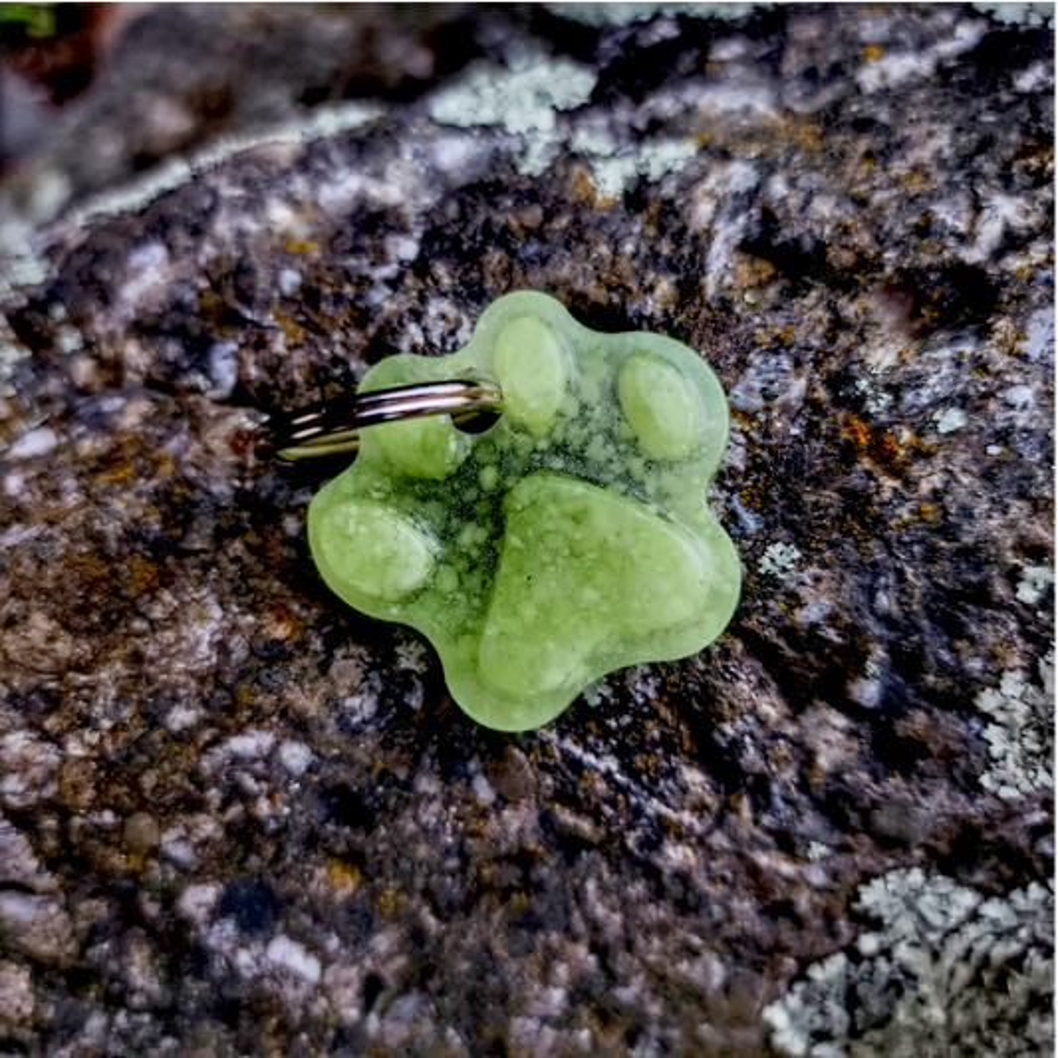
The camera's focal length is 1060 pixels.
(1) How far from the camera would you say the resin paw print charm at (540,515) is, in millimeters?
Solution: The camera is 82 millimeters from the resin paw print charm at (540,515).
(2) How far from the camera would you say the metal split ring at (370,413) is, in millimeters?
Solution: The camera is 78 millimeters from the metal split ring at (370,413).
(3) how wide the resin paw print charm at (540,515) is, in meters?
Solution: Around 0.032 meters, I'd say.
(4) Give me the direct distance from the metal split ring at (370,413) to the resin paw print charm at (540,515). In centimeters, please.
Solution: My estimate is 1.5 centimeters.
